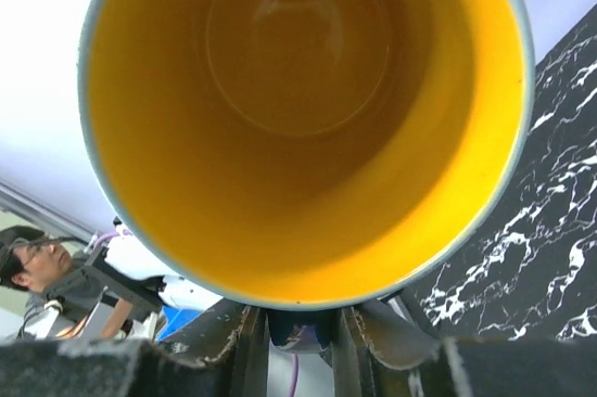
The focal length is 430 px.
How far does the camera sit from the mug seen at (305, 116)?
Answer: 0.154 m
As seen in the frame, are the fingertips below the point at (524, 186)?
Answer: Yes
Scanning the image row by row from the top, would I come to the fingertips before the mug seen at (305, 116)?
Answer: No
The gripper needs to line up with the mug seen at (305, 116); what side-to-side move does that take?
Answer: Right by 0.002 m
